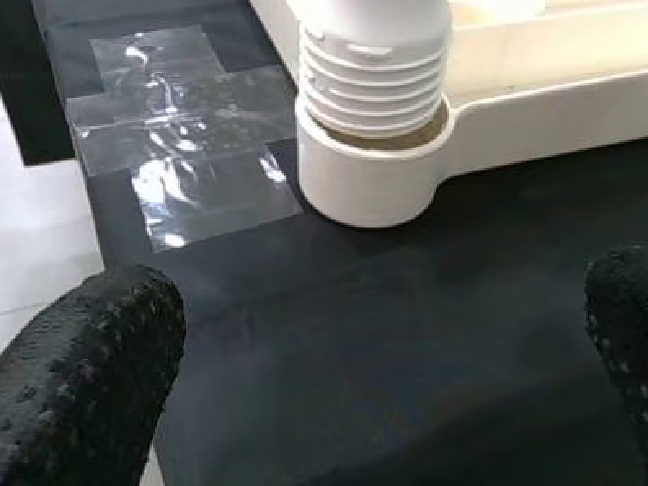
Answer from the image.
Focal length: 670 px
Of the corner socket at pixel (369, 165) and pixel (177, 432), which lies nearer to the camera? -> Pixel (177, 432)
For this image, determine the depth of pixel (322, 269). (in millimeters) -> 203 mm
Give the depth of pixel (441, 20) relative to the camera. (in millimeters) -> 179 mm
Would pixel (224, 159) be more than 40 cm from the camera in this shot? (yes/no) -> No
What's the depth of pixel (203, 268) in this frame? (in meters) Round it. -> 0.20 m
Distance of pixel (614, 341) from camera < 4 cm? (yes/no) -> No
